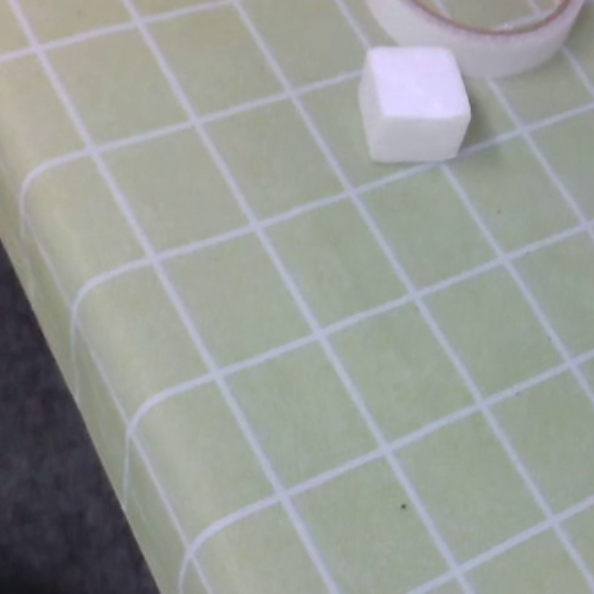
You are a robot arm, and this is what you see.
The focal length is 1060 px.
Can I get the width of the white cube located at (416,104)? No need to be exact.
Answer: approximately 4 cm
